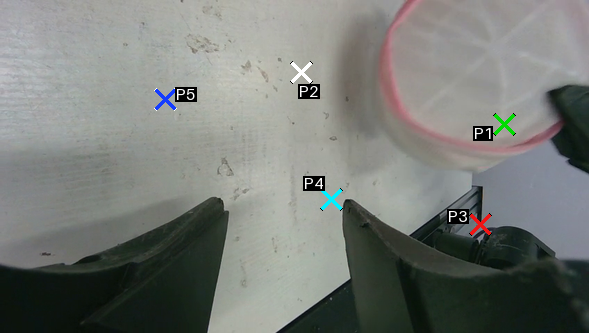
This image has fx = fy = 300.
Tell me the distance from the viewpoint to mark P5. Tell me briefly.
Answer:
Estimated at 0.171m.
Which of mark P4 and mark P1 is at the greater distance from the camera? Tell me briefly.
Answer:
Mark P4.
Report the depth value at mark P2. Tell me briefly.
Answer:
Depth: 0.250m.
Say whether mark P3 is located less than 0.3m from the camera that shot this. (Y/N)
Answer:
N.
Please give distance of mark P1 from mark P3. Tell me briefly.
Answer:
roughly 0.604m
